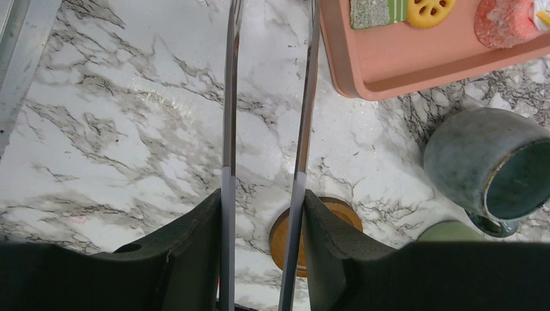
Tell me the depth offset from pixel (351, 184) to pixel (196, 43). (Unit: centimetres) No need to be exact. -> -8 cm
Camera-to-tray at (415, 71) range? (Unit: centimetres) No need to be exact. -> 24 cm
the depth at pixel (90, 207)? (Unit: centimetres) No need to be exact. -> 27 cm
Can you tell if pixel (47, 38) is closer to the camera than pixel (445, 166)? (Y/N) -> Y
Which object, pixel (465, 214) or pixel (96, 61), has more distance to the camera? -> pixel (465, 214)
